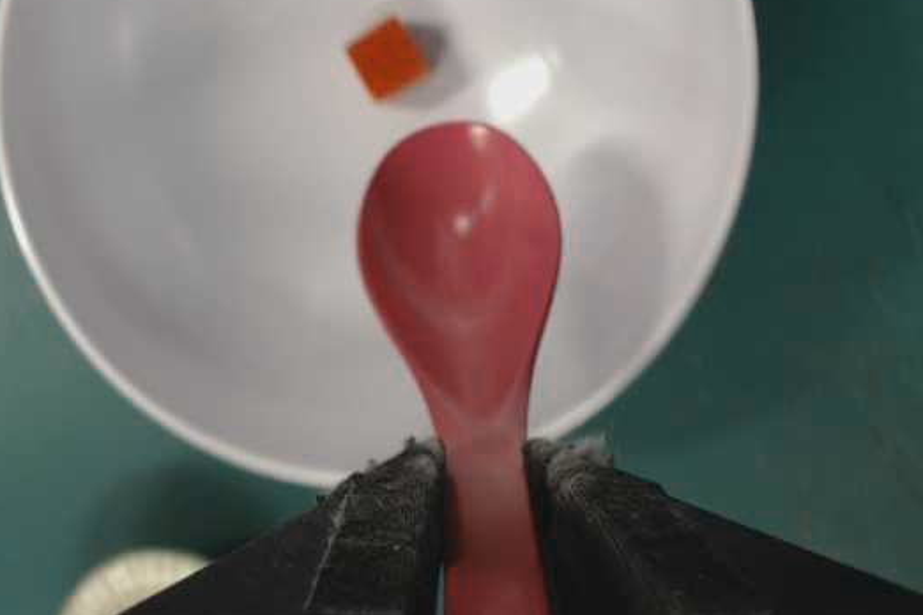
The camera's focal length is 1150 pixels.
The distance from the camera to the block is 0.26 m.
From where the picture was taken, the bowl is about 0.26 m away.
